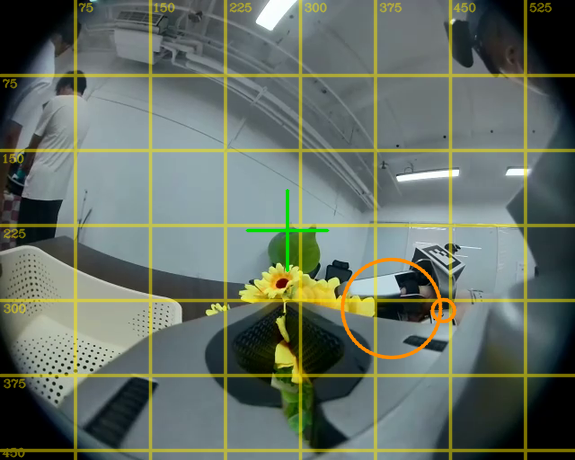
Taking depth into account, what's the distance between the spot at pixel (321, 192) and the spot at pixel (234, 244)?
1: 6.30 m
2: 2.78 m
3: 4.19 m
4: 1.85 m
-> 4: 1.85 m
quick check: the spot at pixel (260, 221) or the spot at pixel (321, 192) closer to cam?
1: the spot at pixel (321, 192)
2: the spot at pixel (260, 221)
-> 2: the spot at pixel (260, 221)
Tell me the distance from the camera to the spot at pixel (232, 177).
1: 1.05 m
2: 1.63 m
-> 2: 1.63 m
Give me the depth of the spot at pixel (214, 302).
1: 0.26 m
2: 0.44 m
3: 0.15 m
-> 2: 0.44 m
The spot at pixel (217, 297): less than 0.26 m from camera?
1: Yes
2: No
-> 2: No
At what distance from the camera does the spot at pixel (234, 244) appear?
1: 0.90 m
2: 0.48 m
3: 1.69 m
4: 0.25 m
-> 3: 1.69 m
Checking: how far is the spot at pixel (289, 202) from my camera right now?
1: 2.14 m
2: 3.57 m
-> 1: 2.14 m
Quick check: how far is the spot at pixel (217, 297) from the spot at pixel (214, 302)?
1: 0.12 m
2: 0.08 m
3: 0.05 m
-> 3: 0.05 m
